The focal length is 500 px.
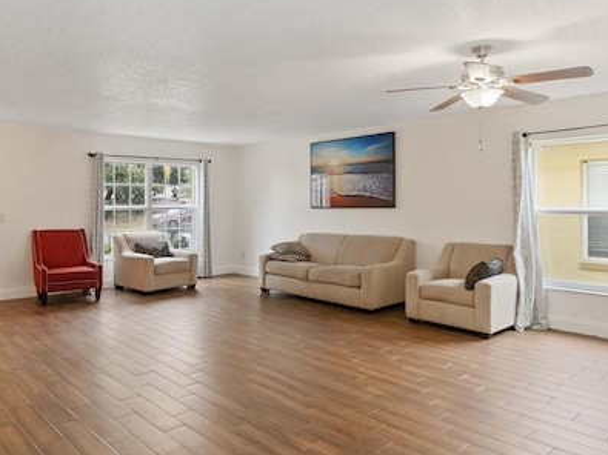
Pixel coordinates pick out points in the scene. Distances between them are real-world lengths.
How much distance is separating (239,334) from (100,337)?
135cm

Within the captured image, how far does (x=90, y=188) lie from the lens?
7298 mm

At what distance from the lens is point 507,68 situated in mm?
4008

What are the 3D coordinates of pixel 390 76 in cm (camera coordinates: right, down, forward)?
(71, -126, 418)

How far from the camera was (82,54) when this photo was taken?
3.43 meters

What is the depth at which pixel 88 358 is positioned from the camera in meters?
4.10

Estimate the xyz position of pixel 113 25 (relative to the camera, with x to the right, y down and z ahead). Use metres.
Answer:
(-1.15, -1.21, 2.89)

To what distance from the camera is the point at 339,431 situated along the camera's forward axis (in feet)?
9.53

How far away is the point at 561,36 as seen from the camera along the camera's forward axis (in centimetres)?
327

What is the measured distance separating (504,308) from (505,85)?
2.47 metres

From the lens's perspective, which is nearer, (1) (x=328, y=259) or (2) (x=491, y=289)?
(2) (x=491, y=289)

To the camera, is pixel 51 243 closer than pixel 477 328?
No

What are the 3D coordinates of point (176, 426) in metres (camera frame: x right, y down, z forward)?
(-0.75, 1.17, 2.89)

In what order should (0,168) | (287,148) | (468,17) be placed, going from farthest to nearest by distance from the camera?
(287,148)
(0,168)
(468,17)

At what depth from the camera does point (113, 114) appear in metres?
5.74

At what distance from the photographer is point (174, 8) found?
2.66 metres

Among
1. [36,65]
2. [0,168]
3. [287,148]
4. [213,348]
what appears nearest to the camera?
[36,65]

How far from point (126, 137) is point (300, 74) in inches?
178

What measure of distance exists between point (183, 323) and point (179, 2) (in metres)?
3.64

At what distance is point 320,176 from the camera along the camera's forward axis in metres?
7.70

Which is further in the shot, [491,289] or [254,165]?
[254,165]

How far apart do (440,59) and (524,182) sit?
93.3 inches

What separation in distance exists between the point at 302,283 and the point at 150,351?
107 inches
